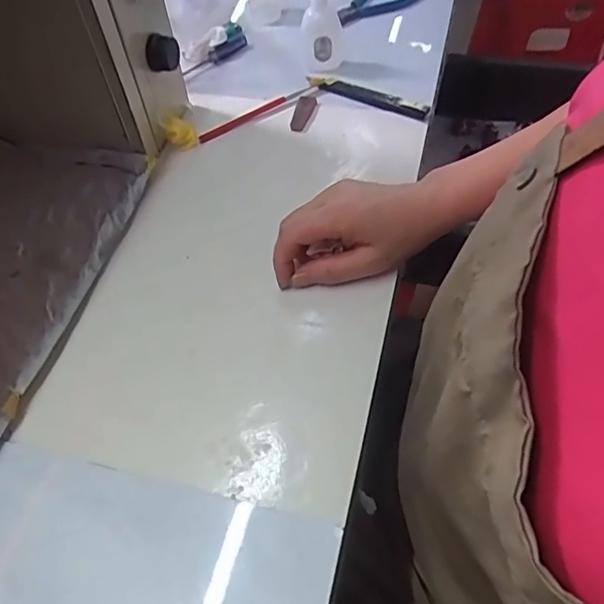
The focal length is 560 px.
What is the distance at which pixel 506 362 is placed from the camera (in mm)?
230

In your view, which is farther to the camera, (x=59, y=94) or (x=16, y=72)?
(x=59, y=94)

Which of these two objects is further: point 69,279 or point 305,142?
point 305,142

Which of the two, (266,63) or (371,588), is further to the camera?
(266,63)

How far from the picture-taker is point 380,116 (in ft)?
1.78

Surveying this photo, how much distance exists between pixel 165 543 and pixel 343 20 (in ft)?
2.10

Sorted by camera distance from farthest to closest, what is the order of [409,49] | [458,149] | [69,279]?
[458,149] > [409,49] > [69,279]

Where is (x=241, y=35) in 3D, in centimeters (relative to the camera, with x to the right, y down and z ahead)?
(-6.7, -29.4, 62.0)

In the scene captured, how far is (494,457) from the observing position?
25.0cm

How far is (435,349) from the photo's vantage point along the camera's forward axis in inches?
13.14

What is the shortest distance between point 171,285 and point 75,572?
0.37 m

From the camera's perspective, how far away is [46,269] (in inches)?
17.48

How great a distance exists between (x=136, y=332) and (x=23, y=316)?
8.3 cm

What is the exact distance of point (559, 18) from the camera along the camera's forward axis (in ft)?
3.86

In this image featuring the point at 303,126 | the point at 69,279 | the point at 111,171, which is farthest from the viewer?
the point at 303,126

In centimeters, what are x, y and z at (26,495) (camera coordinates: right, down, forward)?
(-28.3, 19.9, 58.0)

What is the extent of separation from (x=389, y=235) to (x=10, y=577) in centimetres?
51.0

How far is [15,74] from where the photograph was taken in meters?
0.45

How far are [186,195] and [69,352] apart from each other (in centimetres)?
17.5

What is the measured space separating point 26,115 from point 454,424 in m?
0.47

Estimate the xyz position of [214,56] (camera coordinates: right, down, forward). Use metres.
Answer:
(-0.094, -0.265, 0.609)

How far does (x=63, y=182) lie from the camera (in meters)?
0.50

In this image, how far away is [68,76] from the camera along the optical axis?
1.535 ft
